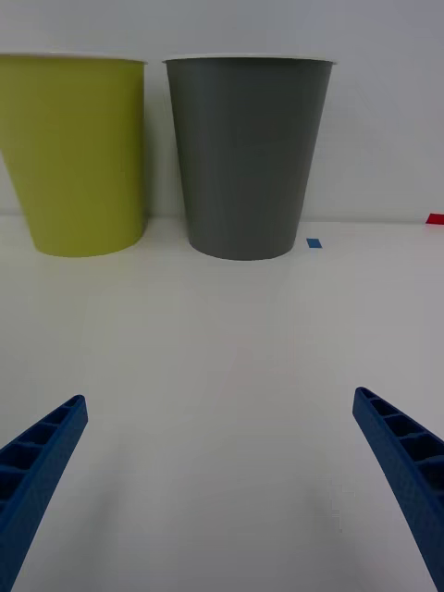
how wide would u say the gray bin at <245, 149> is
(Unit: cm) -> Somewhere near 17 centimetres.
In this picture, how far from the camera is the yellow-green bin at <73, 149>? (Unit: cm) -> Close to 41 centimetres.
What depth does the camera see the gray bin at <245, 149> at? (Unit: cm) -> Depth: 40 centimetres.
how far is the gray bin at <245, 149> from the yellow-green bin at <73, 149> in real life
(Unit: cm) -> Just about 20 centimetres.
